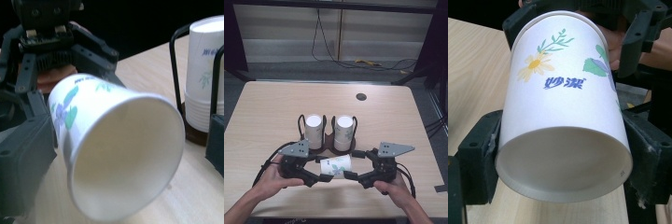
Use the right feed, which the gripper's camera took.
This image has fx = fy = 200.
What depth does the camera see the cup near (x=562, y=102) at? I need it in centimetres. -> 6.9 cm
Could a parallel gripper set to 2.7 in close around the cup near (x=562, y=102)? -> Yep
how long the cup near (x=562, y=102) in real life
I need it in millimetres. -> 88 mm
